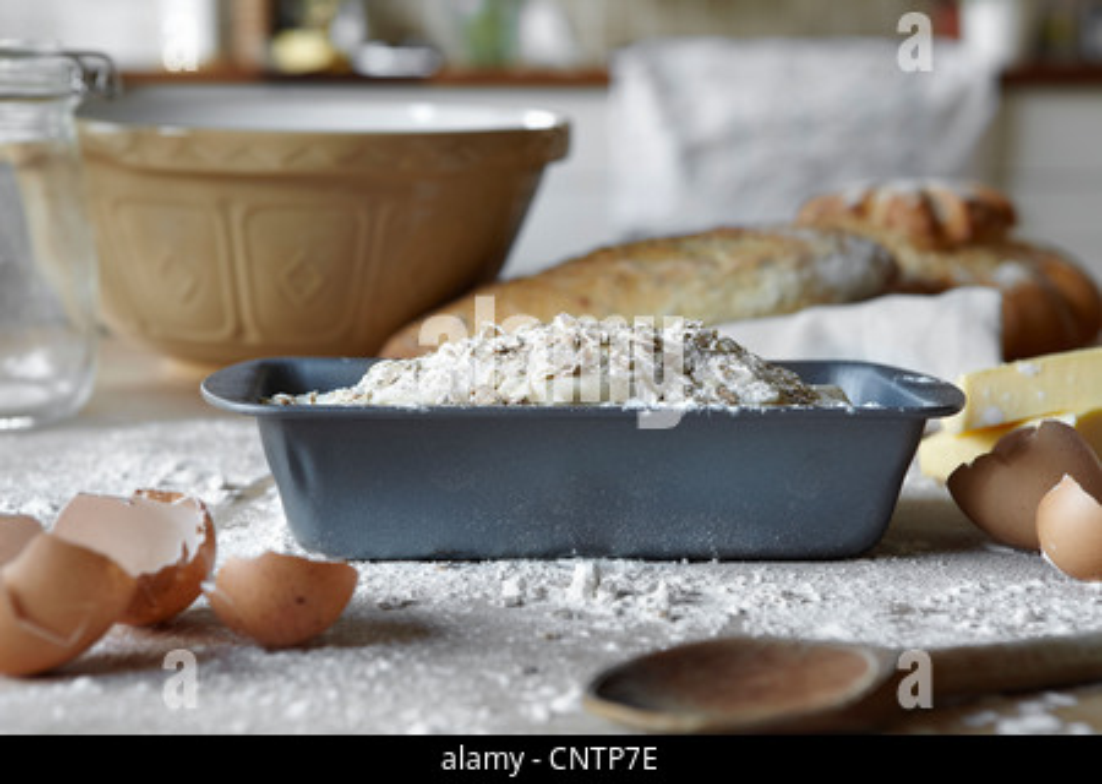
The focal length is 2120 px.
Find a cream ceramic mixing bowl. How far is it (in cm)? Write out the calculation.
Position in the image: (302, 214)
Edge pixels: (101, 233), (566, 150)
Apparent size = √((566 - 101)² + (233 - 150)²) = 472 px
Actual size ≈ 23.8 cm
Distance = focal length × actual size / apparent size = 2120 × 23.8 / 472 = 106.9 cm
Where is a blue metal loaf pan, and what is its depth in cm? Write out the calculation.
Position in the image: (584, 469)
Edge pixels: (275, 469), (907, 469)
Apparent size = 907 - 275 = 632 px
Actual size ≈ 23.1 cm
Distance = focal length × actual size / apparent size = 2120 × 23.1 / 632 = 77.5 cm
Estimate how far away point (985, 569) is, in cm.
79.2
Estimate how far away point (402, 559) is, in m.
0.790
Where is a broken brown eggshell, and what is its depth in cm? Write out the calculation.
Position in the image: (148, 547)
Edge pixels: (74, 498), (202, 581)
Apparent size = √((202 - 74)² + (581 - 498)²) = 153 px
Actual size ≈ 5.2 cm
Distance = focal length × actual size / apparent size = 2120 × 5.2 / 153 = 72.1 cm
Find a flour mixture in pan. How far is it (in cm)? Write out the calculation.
Position in the image: (581, 368)
Edge pixels: (273, 398), (836, 388)
Apparent size = √((836 - 273)² + (398 - 388)²) = 563 px
Actual size ≈ 20.8 cm
Distance = focal length × actual size / apparent size = 2120 × 20.8 / 563 = 78.3 cm
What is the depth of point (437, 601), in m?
0.751
